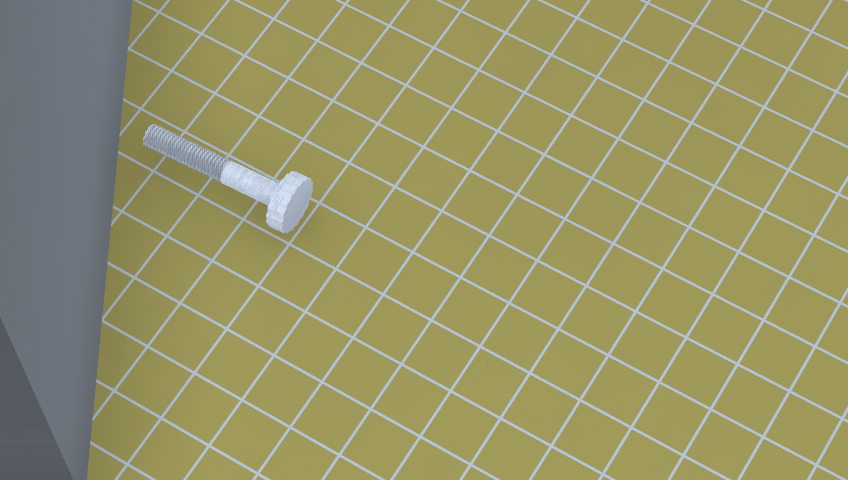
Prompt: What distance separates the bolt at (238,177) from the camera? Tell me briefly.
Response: Looks like 62.5 cm.

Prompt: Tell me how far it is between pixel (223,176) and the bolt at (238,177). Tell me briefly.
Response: Close to 0.5 cm.

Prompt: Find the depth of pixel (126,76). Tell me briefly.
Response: I'd estimate 66.1 cm.

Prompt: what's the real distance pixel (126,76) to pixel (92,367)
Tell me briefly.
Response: Somewhere around 11.1 cm.

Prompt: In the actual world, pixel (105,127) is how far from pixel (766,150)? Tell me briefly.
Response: roughly 21.2 cm

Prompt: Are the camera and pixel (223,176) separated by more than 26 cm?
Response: Yes

